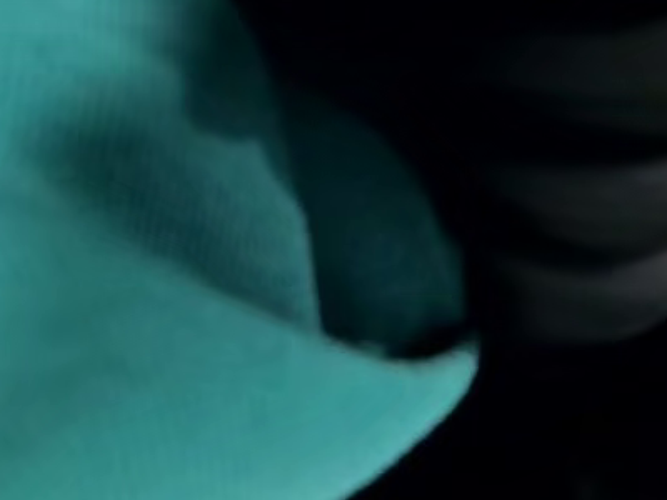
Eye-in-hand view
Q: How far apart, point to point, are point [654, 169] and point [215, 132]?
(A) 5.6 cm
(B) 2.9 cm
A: A
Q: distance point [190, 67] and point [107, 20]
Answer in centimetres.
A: 1.0 cm
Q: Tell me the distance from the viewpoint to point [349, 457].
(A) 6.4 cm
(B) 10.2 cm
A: A
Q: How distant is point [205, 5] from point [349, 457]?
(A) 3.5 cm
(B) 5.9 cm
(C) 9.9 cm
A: B
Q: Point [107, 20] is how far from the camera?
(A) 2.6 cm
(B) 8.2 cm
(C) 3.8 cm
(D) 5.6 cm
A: D
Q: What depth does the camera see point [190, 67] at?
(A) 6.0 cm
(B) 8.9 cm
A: A
